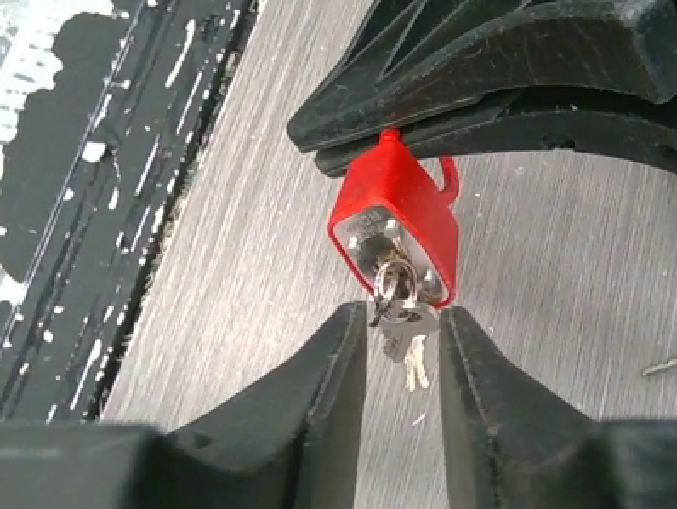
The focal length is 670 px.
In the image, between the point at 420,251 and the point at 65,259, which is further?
the point at 65,259

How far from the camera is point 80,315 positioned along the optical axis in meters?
0.412

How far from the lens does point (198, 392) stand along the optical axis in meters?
0.403

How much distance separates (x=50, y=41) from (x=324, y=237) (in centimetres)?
21.6

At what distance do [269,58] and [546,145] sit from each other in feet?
1.011

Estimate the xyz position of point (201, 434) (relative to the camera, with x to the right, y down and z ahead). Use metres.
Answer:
(-0.015, 0.021, 0.079)

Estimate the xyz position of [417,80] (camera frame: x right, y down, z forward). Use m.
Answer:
(0.020, -0.043, 0.164)

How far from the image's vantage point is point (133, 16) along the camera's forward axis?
44.6cm

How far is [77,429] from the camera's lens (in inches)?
1.45

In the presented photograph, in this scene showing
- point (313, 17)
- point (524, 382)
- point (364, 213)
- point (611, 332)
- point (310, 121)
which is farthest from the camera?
point (313, 17)

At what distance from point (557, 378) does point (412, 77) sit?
0.289m

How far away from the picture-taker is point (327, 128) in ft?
0.634

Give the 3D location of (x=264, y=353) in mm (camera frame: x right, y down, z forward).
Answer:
(-43, 58, 406)

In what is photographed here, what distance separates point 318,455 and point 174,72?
0.406 meters

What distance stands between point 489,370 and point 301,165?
1.112 feet

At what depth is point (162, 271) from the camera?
0.416m

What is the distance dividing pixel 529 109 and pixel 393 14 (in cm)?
5.9

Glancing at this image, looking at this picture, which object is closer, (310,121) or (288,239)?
(310,121)

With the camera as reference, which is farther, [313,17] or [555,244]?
[313,17]

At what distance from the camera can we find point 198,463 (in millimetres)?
44

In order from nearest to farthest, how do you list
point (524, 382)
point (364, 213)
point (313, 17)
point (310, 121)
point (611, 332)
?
1. point (524, 382)
2. point (364, 213)
3. point (310, 121)
4. point (611, 332)
5. point (313, 17)

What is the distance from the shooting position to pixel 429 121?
7.08 inches

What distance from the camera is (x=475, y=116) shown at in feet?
0.560
